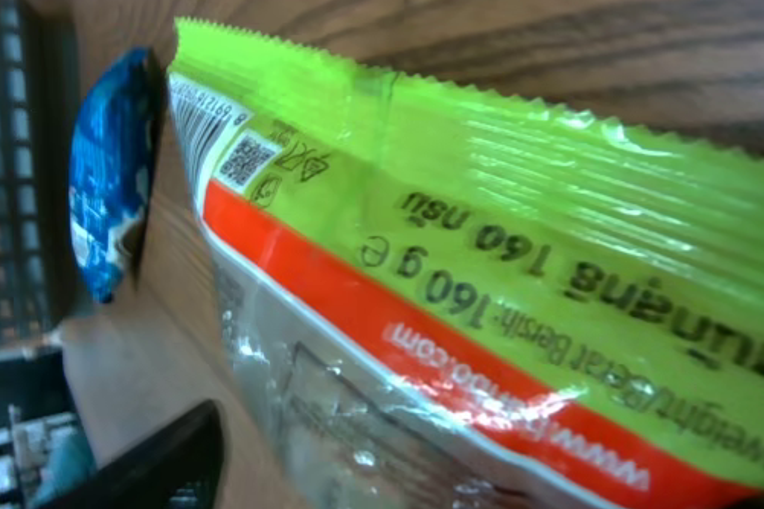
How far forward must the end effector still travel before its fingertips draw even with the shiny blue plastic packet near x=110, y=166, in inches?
8.8 inches
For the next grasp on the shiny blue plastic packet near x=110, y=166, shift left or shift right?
left
